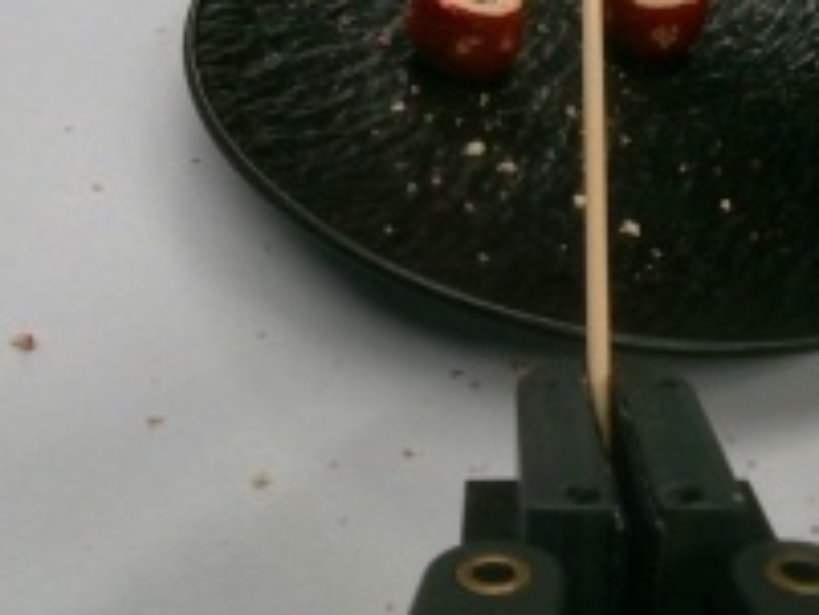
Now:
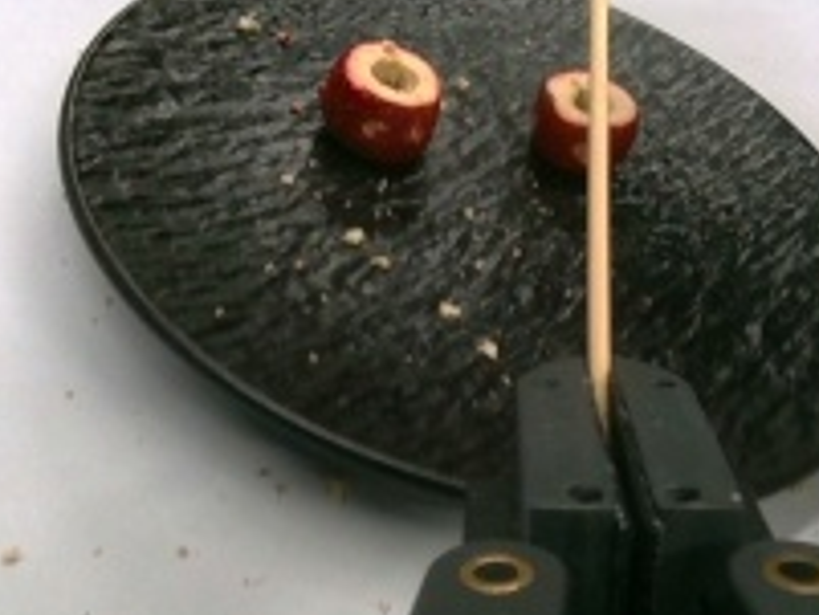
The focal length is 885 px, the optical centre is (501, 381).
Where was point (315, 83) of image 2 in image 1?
[395, 15]
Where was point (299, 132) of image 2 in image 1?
[392, 63]
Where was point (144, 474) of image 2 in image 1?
[351, 392]
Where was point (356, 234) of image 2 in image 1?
[476, 146]
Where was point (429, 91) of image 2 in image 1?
out of view
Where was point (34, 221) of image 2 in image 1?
[176, 189]
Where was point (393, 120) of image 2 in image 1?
[485, 32]
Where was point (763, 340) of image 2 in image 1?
out of view
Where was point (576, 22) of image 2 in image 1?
out of view
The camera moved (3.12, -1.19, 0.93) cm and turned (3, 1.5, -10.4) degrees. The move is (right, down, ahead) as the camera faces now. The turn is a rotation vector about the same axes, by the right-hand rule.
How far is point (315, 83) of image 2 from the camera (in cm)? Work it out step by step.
Match in image 1: (395, 15)
Lens distortion: small
Corrected for the turn = (395, 15) rotated by (-3, -1.5, 10.4) degrees = (437, 52)
Disparity in x = 437 - 315 = 122 px
Pixels from centre = 437 - 501 = -64 px
Depth = (focal length * move right - pixels from centre * move ahead) / disparity = (885 * 3.12 - (-64) * 0.93) / 122 = (2761.2 - (-59.52)) / 122 = 2820.72 / 122 = 23.1 cm
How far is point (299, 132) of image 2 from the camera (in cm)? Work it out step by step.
Match in image 1: (392, 63)
Lens distortion: small
Corrected for the turn = (392, 63) rotated by (-3, -1.5, 10.4) degrees = (425, 97)
Disparity in x = 425 - 299 = 126 px
Pixels from centre = 425 - 501 = -76 px
Depth = (focal length * move right - pixels from centre * move ahead) / disparity = (885 * 3.12 - (-76) * 0.93) / 126 = (2761.2 - (-70.68)) / 126 = 2831.88 / 126 = 22.5 cm
